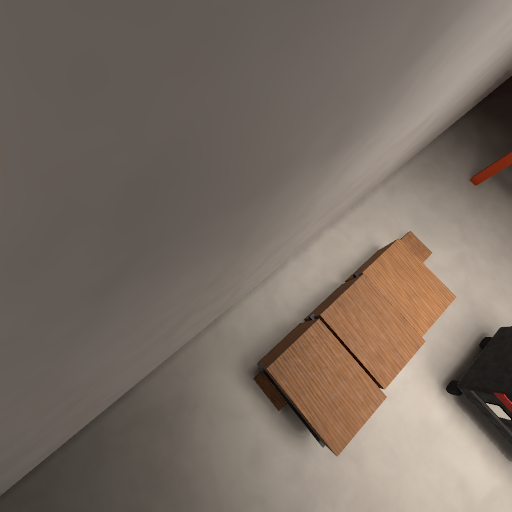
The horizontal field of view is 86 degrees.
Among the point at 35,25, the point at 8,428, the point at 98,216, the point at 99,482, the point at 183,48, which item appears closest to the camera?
the point at 35,25

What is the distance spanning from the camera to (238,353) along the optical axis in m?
2.26

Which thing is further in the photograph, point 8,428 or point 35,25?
point 8,428

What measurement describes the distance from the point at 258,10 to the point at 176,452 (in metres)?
2.49

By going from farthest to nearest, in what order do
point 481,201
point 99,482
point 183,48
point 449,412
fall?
point 481,201 → point 449,412 → point 99,482 → point 183,48

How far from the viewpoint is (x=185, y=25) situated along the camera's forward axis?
0.604 ft

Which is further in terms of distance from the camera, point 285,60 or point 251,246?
point 251,246

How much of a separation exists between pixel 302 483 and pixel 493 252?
2.91 metres

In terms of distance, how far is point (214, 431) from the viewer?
2069mm

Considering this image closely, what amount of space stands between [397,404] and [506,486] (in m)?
1.05

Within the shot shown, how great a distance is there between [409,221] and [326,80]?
2924 millimetres

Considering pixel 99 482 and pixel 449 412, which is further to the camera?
pixel 449 412

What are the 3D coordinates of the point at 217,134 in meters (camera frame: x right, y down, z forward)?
(-0.043, -0.135, 0.303)

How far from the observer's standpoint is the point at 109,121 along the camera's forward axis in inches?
7.95

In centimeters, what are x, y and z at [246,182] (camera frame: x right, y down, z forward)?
(-1.6, -12.5, 46.4)

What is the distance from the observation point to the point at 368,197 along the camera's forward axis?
9.497 feet

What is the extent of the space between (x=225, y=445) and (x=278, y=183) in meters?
2.17

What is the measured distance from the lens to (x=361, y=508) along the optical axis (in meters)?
2.04

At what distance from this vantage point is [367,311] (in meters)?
2.07

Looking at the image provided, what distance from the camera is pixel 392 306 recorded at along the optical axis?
6.919ft

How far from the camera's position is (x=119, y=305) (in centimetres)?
51.7

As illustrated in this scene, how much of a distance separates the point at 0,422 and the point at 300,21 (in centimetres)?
89.3

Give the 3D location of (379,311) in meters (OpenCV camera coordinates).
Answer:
(0.945, 0.425, 2.083)
